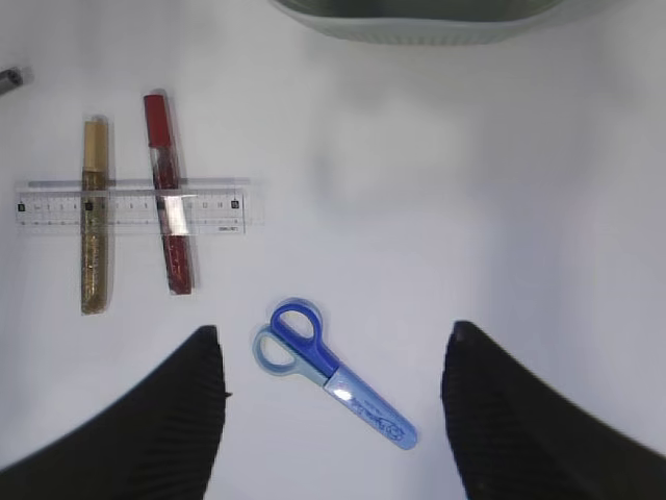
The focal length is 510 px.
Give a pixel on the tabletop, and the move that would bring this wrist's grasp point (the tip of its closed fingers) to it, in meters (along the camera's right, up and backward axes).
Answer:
(500, 230), offset (0.100, 0.025, -0.186)

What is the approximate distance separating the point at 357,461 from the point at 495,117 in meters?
0.238

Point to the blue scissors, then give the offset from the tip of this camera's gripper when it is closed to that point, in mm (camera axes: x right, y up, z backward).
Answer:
(331, 369), offset (-1, -64, -210)

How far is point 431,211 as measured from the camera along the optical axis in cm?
31.3

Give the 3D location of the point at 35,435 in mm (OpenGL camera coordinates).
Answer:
(-225, -154, -386)

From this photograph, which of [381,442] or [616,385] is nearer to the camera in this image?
[616,385]

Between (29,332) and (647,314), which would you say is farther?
(29,332)

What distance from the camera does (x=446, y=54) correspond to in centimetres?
30.1

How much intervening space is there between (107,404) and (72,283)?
0.091 meters

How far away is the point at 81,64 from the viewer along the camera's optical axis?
34.3 cm

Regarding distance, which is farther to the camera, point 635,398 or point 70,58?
point 70,58

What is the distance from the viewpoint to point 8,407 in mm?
388

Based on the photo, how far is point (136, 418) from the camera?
0.258 feet

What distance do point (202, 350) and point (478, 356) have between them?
53 mm

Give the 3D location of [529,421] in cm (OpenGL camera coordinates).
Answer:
(2.9, -2.9, -7.7)

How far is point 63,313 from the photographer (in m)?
0.369

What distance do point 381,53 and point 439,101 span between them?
0.149 feet

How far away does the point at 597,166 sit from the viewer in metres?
0.293

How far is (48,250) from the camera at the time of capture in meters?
0.365
